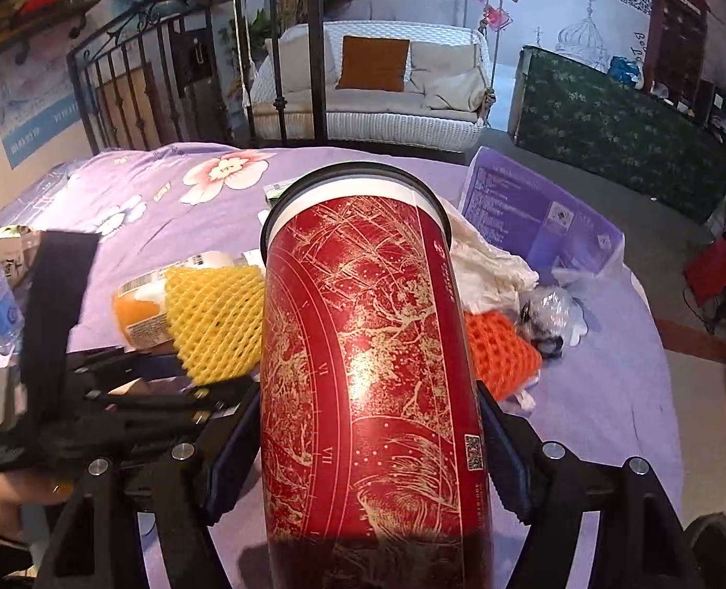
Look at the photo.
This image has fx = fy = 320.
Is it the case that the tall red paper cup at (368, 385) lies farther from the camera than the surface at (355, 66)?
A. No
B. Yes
A

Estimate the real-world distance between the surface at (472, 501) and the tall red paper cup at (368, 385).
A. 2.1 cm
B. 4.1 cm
B

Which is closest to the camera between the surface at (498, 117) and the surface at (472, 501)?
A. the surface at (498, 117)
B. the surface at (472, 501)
B

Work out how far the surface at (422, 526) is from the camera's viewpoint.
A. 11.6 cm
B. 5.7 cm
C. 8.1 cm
B

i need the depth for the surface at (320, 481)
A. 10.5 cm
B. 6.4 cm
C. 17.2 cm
B

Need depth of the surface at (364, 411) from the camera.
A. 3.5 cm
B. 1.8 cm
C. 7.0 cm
C

